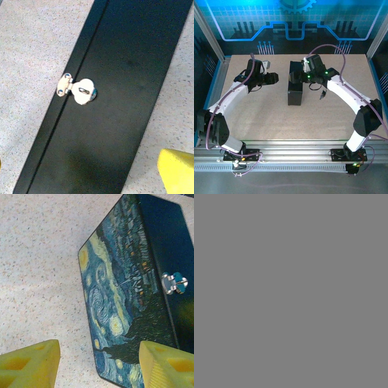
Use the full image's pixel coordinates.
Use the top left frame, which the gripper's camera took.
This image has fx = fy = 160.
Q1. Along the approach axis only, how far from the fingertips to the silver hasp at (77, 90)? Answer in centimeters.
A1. About 6.4 centimeters along the axis.

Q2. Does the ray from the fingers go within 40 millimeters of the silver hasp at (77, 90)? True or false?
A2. true

